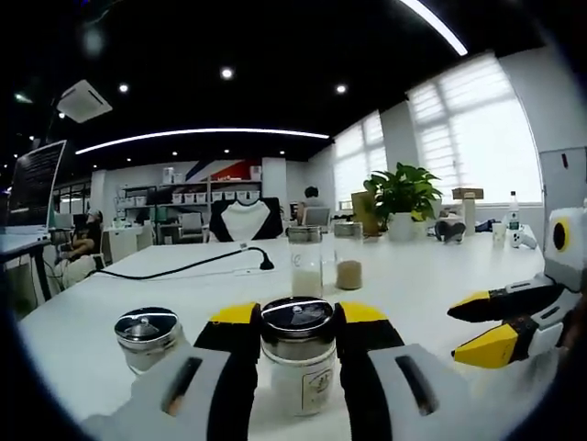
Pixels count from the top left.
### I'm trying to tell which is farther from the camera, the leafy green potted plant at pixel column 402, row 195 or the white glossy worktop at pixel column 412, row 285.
the leafy green potted plant

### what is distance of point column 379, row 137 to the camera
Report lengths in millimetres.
2881 millimeters

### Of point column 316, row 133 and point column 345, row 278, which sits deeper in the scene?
point column 316, row 133

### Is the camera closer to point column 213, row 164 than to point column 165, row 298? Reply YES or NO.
NO

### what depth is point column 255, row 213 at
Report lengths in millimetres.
1180 millimeters

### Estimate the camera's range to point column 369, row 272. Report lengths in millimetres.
418 millimeters

